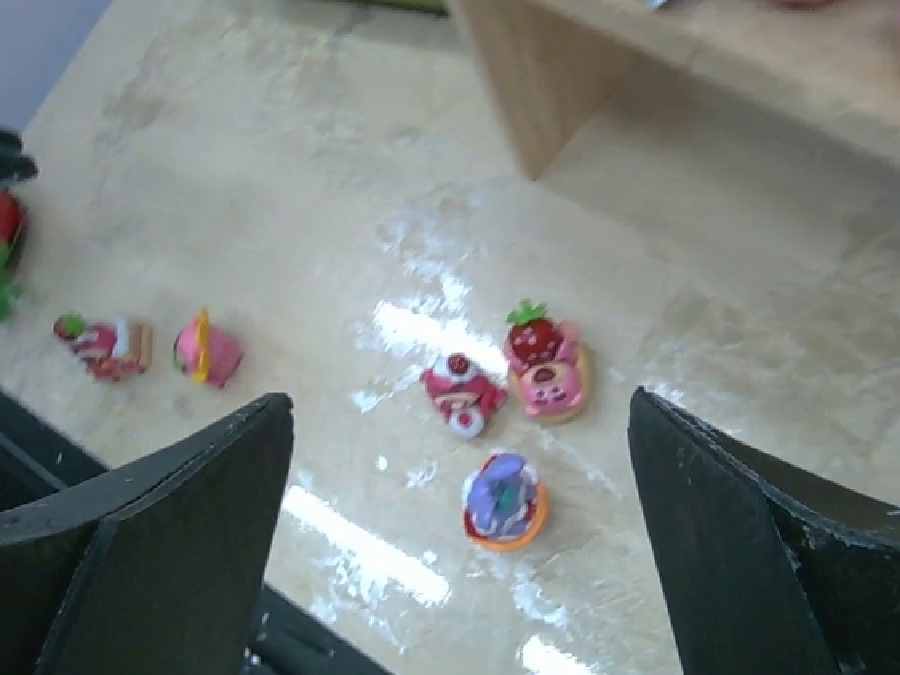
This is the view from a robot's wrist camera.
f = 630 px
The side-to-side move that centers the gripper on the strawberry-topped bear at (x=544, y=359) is 49 millimetres right.
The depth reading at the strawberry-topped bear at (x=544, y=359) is 375 millimetres.
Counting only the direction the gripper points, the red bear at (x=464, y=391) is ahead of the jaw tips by 129 millimetres.
